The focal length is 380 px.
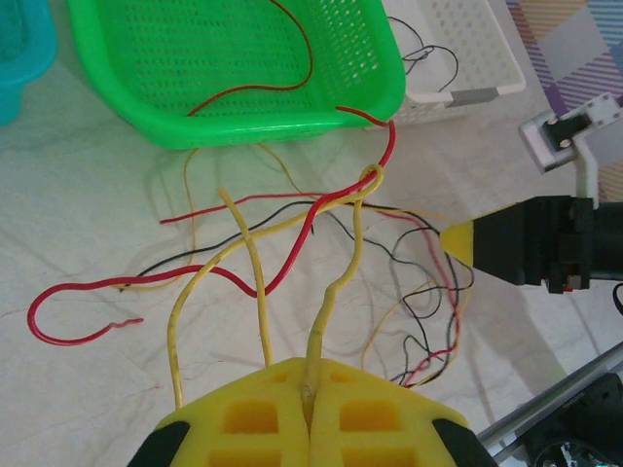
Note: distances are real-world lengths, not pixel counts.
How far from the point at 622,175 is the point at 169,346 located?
0.746m

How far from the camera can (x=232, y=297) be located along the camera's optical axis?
1.067 feet

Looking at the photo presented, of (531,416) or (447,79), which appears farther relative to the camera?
(447,79)

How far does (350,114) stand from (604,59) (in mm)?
592

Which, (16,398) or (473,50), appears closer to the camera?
(16,398)

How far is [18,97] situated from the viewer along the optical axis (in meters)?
0.256

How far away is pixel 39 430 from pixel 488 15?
0.616 metres

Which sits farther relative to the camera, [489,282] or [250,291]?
[489,282]

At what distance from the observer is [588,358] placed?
1.638ft

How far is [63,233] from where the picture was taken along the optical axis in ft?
0.935

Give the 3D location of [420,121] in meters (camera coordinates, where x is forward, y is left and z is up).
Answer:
(0.472, -0.141, 0.141)

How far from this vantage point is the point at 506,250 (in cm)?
27.0

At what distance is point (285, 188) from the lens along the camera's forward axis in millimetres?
377

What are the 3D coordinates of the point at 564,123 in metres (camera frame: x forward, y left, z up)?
(0.262, -0.179, 0.078)

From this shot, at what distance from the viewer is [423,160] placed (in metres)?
0.470

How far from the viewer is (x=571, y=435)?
42.7 centimetres

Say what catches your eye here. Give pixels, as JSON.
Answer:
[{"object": "yellow cable", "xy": [336, 282]}, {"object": "red cable", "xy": [293, 258]}]

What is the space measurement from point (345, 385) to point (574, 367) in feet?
1.793
